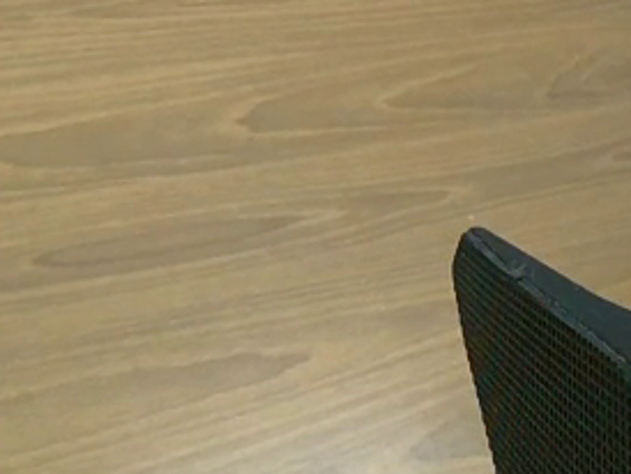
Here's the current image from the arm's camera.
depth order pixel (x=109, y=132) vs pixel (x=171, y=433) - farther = pixel (x=109, y=132)
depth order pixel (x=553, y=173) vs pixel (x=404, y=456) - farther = pixel (x=553, y=173)
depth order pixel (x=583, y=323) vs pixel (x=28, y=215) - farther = pixel (x=28, y=215)
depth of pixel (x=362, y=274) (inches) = 21
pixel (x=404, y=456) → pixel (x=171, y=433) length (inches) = 5
